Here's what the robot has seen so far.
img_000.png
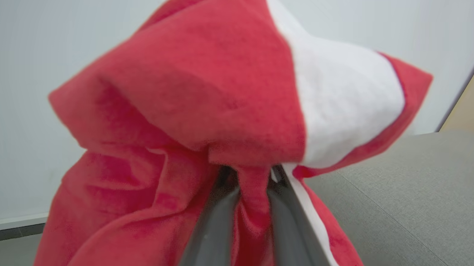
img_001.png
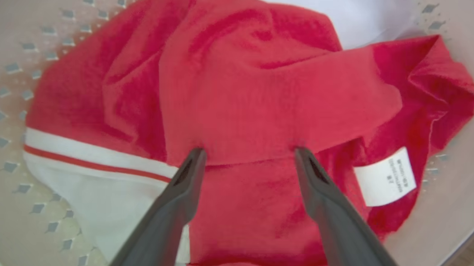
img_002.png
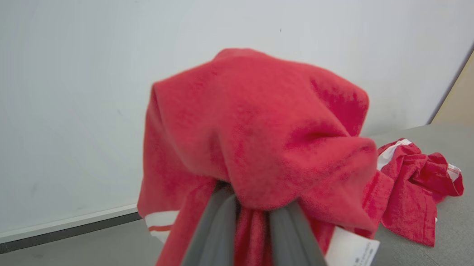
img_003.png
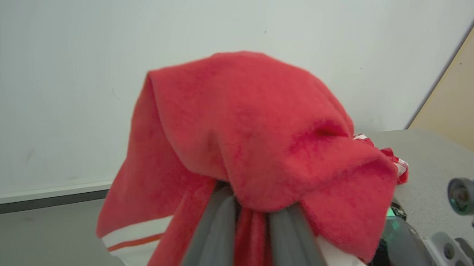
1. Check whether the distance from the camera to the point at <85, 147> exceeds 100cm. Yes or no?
no
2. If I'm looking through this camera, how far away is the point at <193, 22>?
58.2cm
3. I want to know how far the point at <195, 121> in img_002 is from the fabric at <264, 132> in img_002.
3.0cm
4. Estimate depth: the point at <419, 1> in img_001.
14.0cm
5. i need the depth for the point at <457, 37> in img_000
99.0cm
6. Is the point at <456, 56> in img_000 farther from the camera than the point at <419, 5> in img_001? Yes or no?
yes
